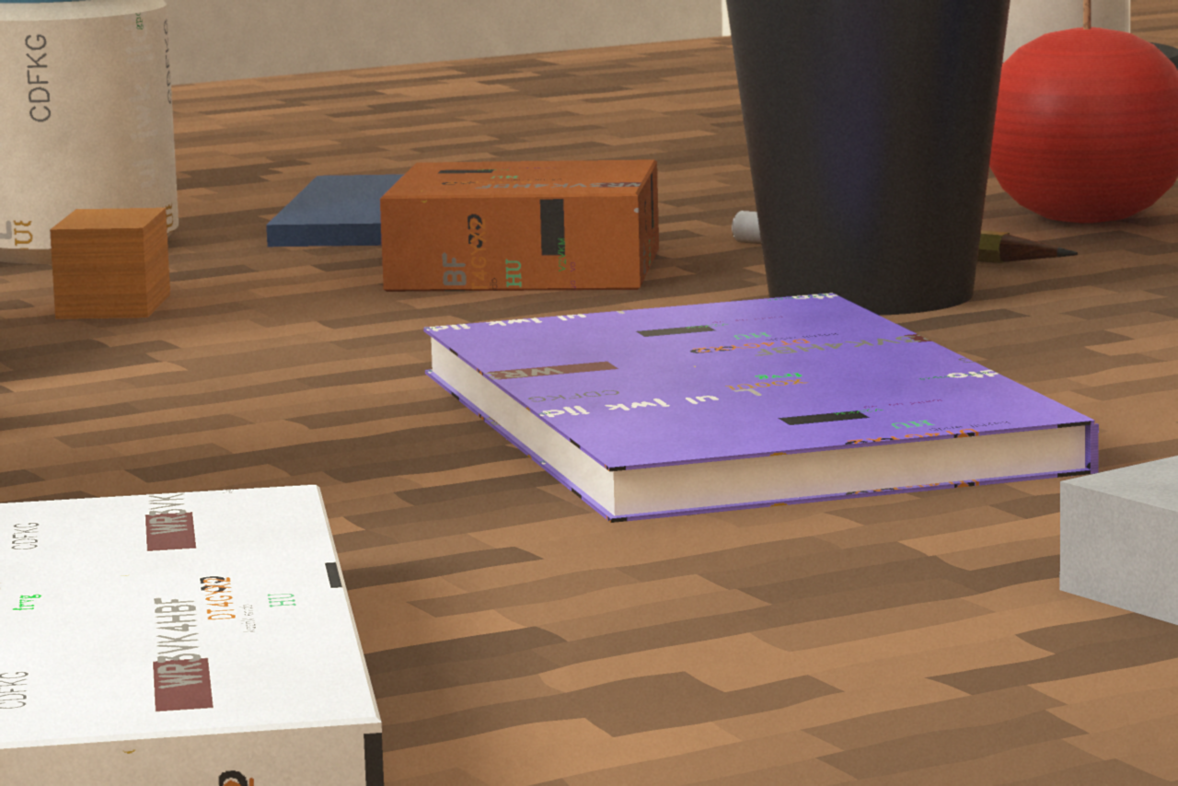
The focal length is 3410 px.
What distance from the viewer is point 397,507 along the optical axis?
77.4cm

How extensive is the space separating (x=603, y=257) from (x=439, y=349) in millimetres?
131

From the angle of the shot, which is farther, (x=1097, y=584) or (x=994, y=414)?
(x=994, y=414)

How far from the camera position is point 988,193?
118.3cm

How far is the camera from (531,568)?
72.0 centimetres

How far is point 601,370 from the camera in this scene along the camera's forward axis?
0.853 meters

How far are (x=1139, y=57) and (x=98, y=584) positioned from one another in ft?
1.791

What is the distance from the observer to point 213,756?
21.77 inches

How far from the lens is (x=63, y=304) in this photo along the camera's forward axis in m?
1.005

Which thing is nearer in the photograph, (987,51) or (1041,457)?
(1041,457)

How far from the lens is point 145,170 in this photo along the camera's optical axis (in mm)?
1100

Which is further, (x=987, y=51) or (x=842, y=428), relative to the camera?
(x=987, y=51)

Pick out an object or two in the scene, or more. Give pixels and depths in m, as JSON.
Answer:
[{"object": "book", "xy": [751, 407], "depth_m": 0.807}]

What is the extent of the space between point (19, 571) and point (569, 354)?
0.814ft

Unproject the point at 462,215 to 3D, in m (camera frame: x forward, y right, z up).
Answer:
(1.026, -0.038, 0.053)

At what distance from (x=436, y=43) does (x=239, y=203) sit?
4617 millimetres

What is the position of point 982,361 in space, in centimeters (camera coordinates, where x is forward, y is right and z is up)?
(91.2, 10.5, 0.8)

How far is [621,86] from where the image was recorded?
1.498m
